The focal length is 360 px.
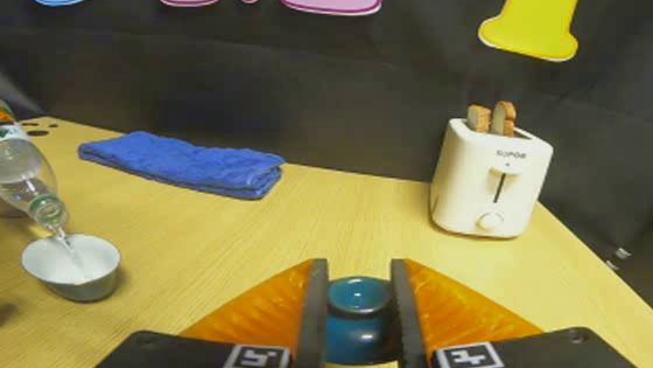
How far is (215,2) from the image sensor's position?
471 millimetres

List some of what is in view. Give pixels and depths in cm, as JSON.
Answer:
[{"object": "teacup lid", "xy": [357, 318], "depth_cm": 12.0}]

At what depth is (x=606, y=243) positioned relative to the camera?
21.52 inches

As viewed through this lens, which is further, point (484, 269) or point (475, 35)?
point (475, 35)

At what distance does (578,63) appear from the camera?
0.422 metres

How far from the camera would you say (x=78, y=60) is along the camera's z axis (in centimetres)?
55.2

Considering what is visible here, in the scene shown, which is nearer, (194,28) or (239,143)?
(194,28)

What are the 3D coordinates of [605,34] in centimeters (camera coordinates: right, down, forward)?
(45.6, -26.3, 37.9)

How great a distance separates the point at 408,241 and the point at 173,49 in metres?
0.505

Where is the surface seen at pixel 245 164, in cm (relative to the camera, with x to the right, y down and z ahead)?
(-12.4, -3.2, 53.1)

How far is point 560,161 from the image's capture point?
1.659 ft

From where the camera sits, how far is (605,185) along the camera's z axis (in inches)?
19.63

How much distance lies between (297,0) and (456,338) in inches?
20.53

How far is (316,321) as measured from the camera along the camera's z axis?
100 millimetres

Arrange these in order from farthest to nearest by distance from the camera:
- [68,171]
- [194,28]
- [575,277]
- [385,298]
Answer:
[194,28], [68,171], [575,277], [385,298]

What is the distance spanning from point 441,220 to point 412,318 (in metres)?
0.340

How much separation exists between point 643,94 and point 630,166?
0.159 m

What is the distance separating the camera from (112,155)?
0.473 metres
